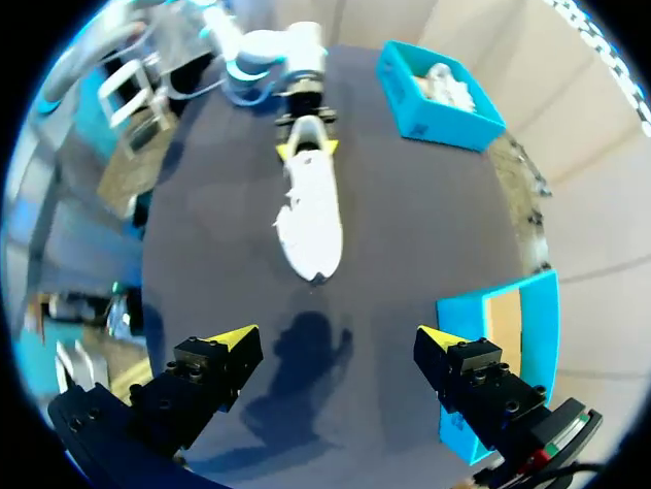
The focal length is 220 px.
Estimate how far from the lens pixel (165, 290) is. Give it in inches. Tell me briefly. 14.2 inches from the camera.
Judging from the image, how far is pixel (176, 303) from pixel (165, 290) in inches? Tell me briefly. It comes to 1.7 inches.
In this picture, how far from the camera is pixel (245, 212) in inches? Tell me briefly. It's 16.3 inches away.
Give the depth of pixel (295, 153) relative to the camera. Give it in inches. Tell me briefly. Pixel (295, 153) sits about 15.5 inches away.
how far apart pixel (392, 423) and pixel (282, 231)
Give it in inches. Tell me briefly. Approximately 17.8 inches.
If I'm looking through this camera, how far away is pixel (392, 423) in inches? Tell me briefly. The camera is 12.6 inches from pixel (392, 423).
What depth does the camera see pixel (176, 338) at in inches? Tell me briefly. Depth: 13.3 inches.
Can you tell how far pixel (282, 231) is from the camera in inches? Tell me briefly. It's 15.0 inches away.
